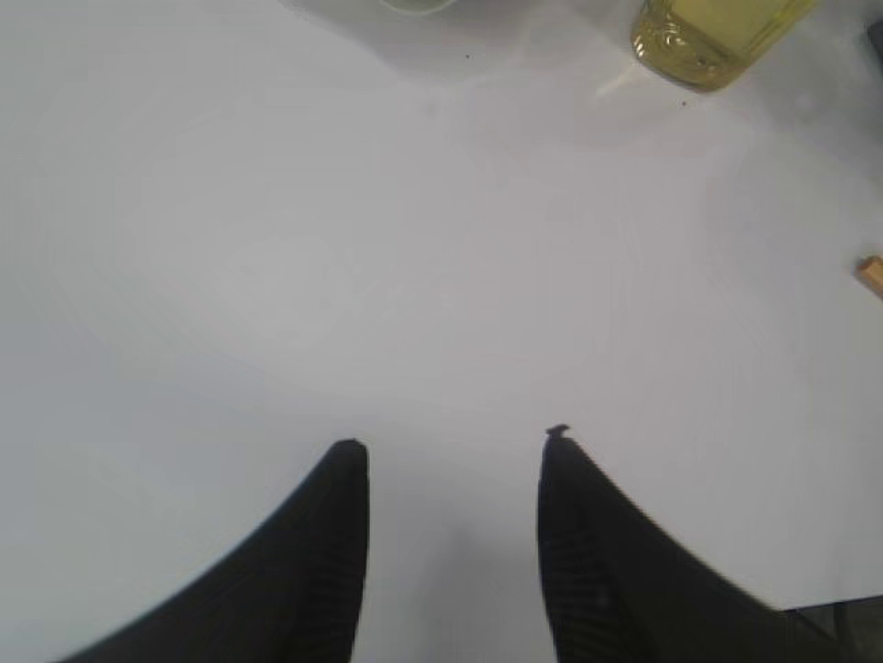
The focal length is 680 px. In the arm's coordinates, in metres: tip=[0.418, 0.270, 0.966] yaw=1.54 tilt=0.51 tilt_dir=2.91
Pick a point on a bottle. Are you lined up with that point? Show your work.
Bottle: pixel (700, 42)
Going straight down, the gripper lands at: (402, 431)
Offset right in the picture ≈ 0.141 m
Offset up in the picture ≈ 0.189 m
Picture right, in the arm's axes = (cos(yaw), sin(yaw)) = (cos(1.54), sin(1.54)) = (0.031, 1.000)
Picture up, in the arm's axes = (-sin(yaw), cos(yaw)) = (-1.000, 0.031)
Move = offset right × picture right + offset up × picture up = 0.141 × (0.031, 1.000) + 0.189 × (-1.000, 0.031) = (-0.185, 0.147) m
Goal = tip + move = (0.418, 0.270) + (-0.185, 0.147) = (0.233, 0.417) m
Length of the move = √((-0.185)² + 0.147²) = 0.236 m
Lined up (within 0.02 m)? 0.236 ≥ 0.02, so no
